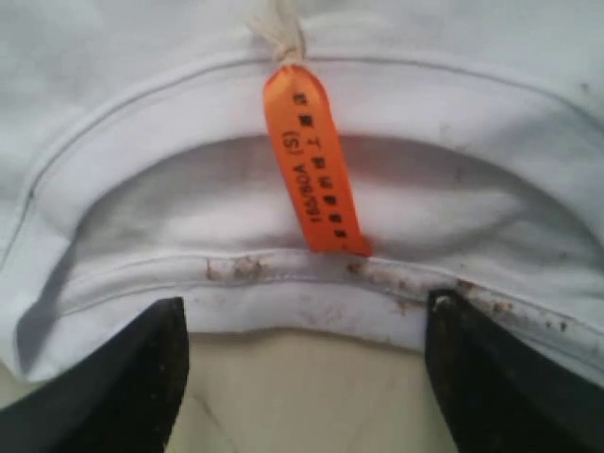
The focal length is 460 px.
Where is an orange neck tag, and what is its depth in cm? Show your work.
Position in the image: (315, 171)
Endpoints: (284, 66), (336, 250)
Size in the image = √((336 - 284)² + (250 - 66)²) = 191 px
Actual size ≈ 4.7 cm
Depth = focal length · actual size / size in the image = 460 · 4.7 / 191 = 11.3 cm
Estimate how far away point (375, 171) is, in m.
0.111
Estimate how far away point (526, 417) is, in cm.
7.1
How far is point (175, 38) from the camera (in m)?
0.111
